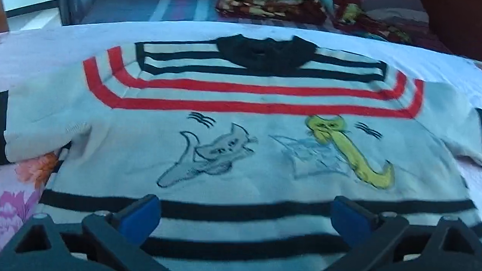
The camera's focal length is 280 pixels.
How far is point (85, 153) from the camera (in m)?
0.24
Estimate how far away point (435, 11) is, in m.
1.31
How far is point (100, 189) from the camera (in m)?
0.22
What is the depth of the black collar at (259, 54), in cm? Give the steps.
Physical size ≈ 14.1 cm
Edges: (220, 53), (313, 56)
Size in pixels = √((313 - 220)² + (56 - 53)²) = 93 px
Distance = focal length · physical size / size in pixels = 280 · 14.1 / 93 = 42.5 cm
